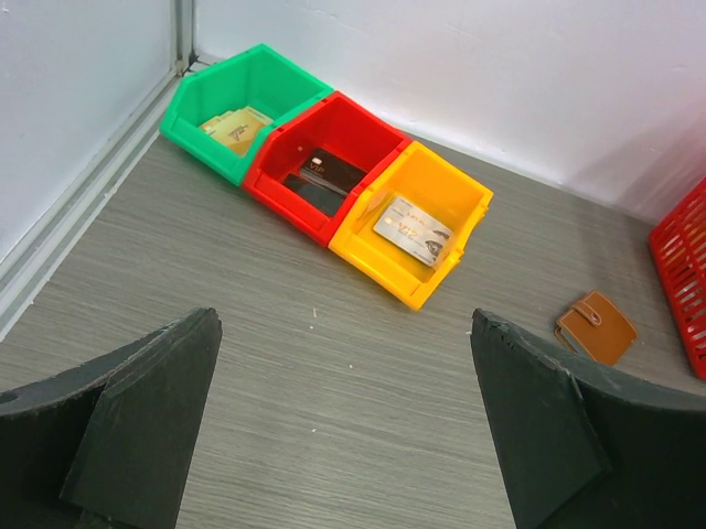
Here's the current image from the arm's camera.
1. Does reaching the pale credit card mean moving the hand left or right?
right
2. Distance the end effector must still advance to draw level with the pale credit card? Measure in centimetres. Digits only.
30.5
